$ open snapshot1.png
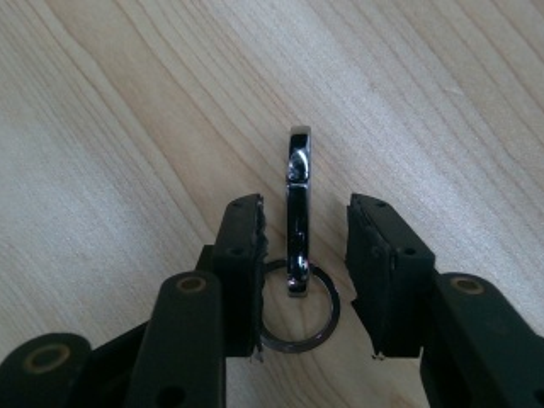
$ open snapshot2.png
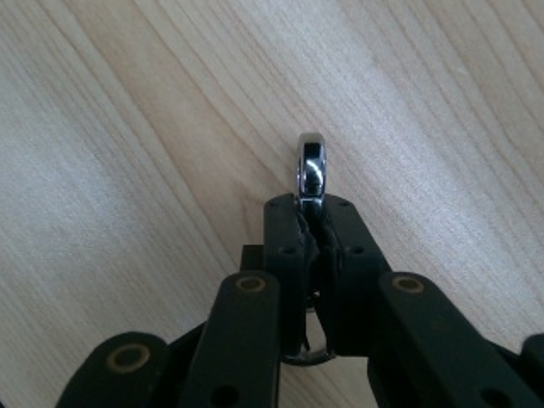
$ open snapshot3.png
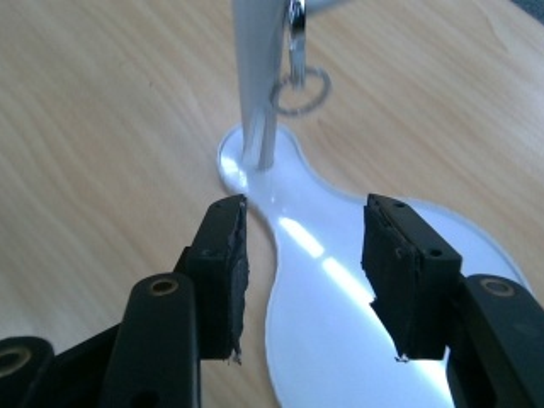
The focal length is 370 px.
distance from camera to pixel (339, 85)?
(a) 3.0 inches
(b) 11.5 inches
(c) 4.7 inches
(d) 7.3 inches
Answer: b
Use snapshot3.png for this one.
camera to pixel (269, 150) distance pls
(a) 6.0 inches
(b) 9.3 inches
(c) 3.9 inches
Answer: b
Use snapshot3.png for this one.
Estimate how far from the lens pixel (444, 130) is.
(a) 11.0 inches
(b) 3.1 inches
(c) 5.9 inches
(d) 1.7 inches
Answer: a
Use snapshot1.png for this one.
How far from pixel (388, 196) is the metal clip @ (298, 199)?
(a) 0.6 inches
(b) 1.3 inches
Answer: b
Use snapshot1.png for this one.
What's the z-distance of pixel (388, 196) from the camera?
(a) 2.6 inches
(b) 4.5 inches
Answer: b
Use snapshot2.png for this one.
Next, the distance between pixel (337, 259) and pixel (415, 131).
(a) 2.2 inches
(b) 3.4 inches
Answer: a
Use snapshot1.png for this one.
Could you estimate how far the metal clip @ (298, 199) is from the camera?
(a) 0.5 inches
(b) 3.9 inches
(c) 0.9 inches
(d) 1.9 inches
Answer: b
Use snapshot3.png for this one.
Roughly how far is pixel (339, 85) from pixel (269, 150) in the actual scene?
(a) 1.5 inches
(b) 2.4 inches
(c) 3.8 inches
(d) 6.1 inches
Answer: c
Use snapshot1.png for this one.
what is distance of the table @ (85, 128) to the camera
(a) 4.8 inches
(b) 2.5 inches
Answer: a
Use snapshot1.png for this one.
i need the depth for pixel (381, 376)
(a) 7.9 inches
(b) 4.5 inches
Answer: b
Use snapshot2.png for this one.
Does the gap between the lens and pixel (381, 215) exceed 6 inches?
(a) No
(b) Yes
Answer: a
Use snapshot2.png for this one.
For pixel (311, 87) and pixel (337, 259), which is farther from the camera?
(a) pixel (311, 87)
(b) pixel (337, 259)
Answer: a
